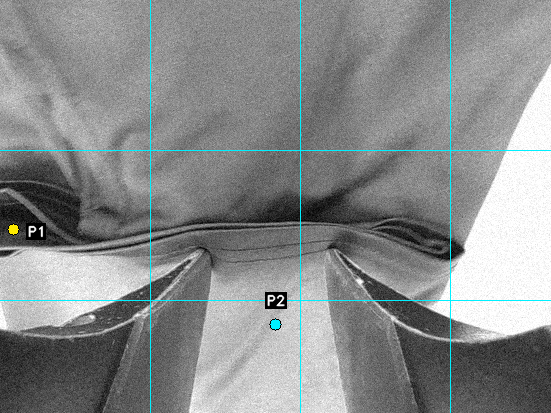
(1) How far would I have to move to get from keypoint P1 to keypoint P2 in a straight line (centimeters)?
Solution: 13.5 centimeters
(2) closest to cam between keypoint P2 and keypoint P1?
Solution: keypoint P1
